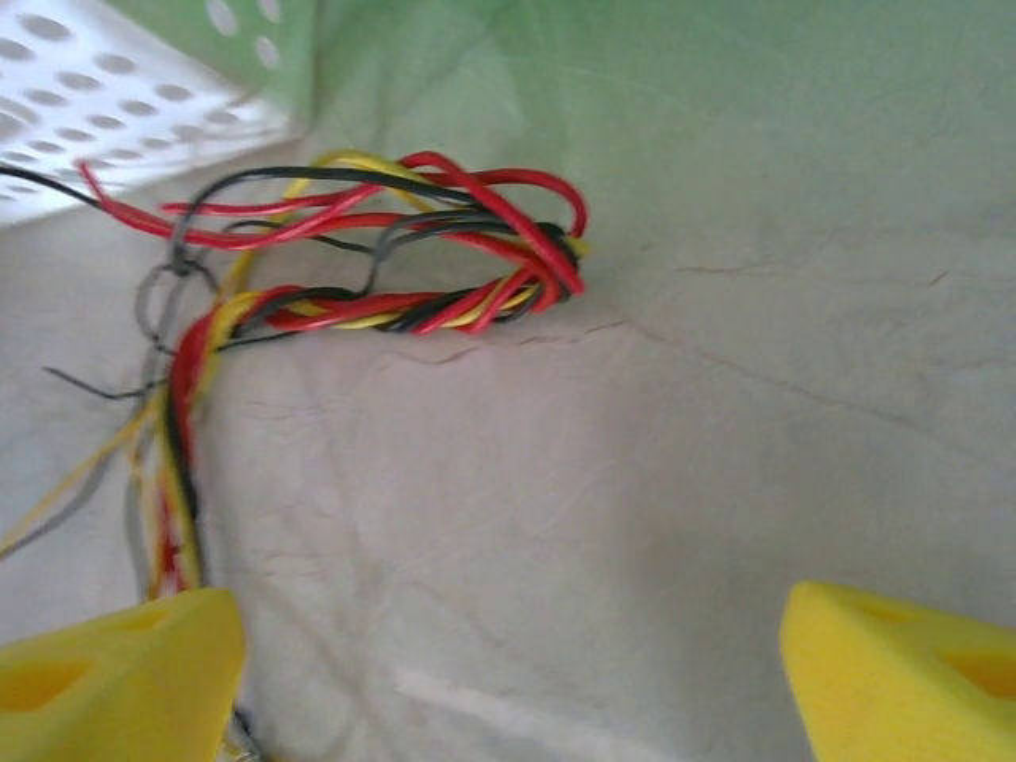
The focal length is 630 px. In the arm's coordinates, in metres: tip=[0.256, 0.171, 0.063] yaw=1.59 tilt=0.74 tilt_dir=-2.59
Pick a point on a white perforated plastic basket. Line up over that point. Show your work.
White perforated plastic basket: at (146, 88)
Going straight down, the gripper lands at: (610, 573)
Gap right in the picture: about -0.103 m
Gap up in the picture: about 0.122 m
Picture right, in the arm's axes = (cos(yaw), sin(yaw)) = (cos(1.59), sin(1.59)) = (-0.019, 1.000)
Picture up, in the arm's axes = (-sin(yaw), cos(yaw)) = (-1.000, -0.019)
Move = gap right * picture right + gap up * picture up = -0.103 * (-0.019, 1.000) + 0.122 * (-1.000, -0.019) = (-0.120, -0.105) m
Goal = tip + move = (0.256, 0.171) + (-0.120, -0.105) = (0.136, 0.066) m
Length of the move = sqrt((-0.120)^2 + (-0.105)^2) = 0.159 m
Lined up before the move (within 0.02 m)? 0.159 >= 0.02, so no
